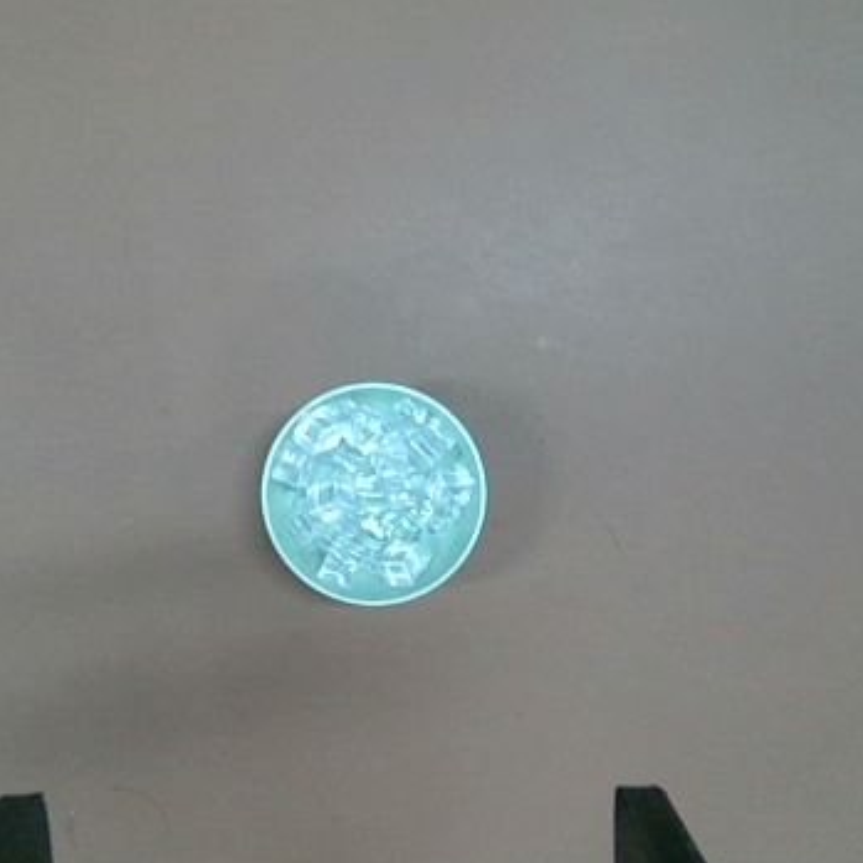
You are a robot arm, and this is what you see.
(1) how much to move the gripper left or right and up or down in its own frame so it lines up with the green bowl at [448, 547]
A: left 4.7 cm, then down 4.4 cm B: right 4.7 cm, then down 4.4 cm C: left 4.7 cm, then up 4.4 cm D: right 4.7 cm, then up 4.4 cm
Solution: B
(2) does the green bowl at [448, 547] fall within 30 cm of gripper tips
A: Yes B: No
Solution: B
